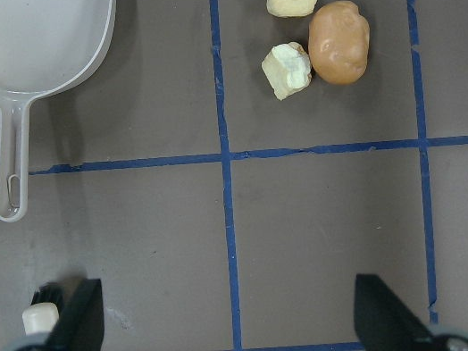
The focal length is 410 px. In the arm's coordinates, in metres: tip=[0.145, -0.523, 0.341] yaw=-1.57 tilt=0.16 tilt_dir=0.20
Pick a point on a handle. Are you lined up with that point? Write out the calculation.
Handle: at (11, 188)
Spot straight below the gripper: (215, 202)
Offset right in the image: about -0.216 m
Offset up in the image: about 0.026 m
Image right, in the arm's axes = (cos(yaw), sin(yaw)) = (cos(-1.57), sin(-1.57)) = (0.001, -1.000)
Image up, in the arm's axes = (-sin(yaw), cos(yaw)) = (1.000, 0.001)
Move = offset right * image right + offset up * image up = -0.216 * (0.001, -1.000) + 0.026 * (1.000, 0.001) = (0.026, 0.216) m
Goal = tip + move = (0.145, -0.523) + (0.026, 0.216) = (0.171, -0.307) m
Distance to move = sqrt(0.026^2 + 0.216^2) = 0.218 m
Lined up (within 0.02 m)? 0.218 >= 0.02, so no
